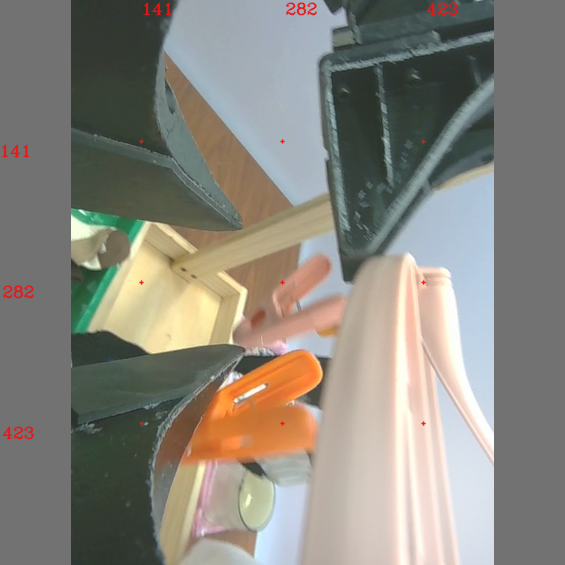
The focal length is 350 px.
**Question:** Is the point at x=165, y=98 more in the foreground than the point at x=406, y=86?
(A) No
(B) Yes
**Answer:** B

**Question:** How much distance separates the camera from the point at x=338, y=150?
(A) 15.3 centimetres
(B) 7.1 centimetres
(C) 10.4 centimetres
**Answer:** A

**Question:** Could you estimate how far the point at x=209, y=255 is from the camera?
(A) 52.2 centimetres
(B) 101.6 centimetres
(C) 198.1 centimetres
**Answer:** A

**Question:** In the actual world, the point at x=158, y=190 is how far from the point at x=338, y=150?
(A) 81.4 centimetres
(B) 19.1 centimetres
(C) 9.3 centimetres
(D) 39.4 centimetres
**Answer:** C

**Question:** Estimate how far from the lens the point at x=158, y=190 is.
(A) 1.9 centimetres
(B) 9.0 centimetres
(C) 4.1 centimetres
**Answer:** B

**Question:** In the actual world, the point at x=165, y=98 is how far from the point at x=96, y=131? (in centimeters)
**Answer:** 1.6 centimetres

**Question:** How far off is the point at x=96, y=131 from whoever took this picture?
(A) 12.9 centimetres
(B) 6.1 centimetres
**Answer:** B

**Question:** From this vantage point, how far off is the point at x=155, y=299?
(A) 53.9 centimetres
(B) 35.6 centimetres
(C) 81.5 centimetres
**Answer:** A

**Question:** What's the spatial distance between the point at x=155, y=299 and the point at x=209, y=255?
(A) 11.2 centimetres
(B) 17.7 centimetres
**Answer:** A

